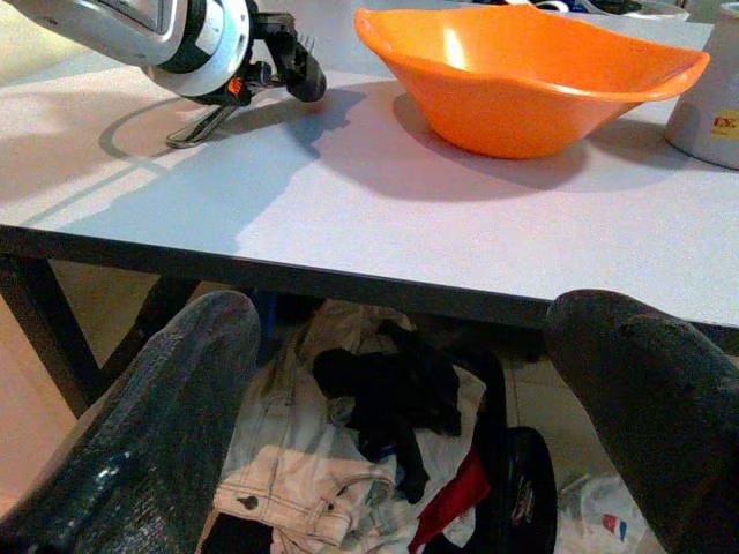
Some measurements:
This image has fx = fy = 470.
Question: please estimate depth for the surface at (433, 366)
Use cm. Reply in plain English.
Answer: Around 70.3 cm.

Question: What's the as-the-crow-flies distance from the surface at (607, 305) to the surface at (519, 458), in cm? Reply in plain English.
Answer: About 71.8 cm apart.

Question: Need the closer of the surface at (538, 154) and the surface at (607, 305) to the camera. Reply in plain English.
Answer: I'd say the surface at (607, 305).

